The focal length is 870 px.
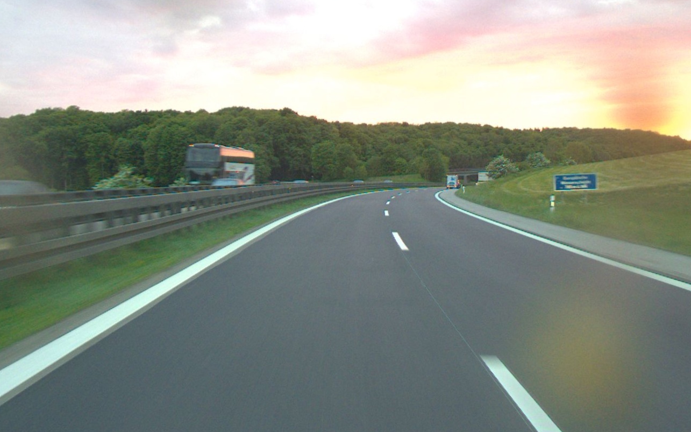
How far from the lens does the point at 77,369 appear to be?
275 inches

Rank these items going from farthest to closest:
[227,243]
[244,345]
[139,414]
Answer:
[227,243], [244,345], [139,414]

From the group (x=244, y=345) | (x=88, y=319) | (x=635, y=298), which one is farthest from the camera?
(x=635, y=298)

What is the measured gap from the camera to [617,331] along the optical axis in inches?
354

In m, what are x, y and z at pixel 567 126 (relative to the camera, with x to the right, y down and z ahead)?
(10.33, -3.96, 40.17)

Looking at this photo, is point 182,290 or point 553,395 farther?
point 182,290

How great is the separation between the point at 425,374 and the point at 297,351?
1.37m

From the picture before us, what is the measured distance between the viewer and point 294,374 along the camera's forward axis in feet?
22.5

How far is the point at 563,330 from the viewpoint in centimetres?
892

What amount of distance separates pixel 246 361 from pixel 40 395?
180cm

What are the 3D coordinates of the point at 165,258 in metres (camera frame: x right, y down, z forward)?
(-3.14, 0.71, 15.29)

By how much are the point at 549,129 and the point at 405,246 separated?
22.5m

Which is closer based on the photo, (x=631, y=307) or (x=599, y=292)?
(x=631, y=307)

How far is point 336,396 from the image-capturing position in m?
6.13

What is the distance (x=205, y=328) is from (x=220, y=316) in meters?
0.64

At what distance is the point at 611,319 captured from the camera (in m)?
9.55

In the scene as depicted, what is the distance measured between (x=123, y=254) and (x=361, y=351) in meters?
7.42

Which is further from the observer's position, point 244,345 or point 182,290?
point 182,290

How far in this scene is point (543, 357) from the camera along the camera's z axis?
7.62 meters

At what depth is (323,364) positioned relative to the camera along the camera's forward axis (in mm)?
7211

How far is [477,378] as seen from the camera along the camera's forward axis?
6753mm

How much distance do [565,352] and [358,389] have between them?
2.38 metres

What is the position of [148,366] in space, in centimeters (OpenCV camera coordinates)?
(-161, 117, 718)
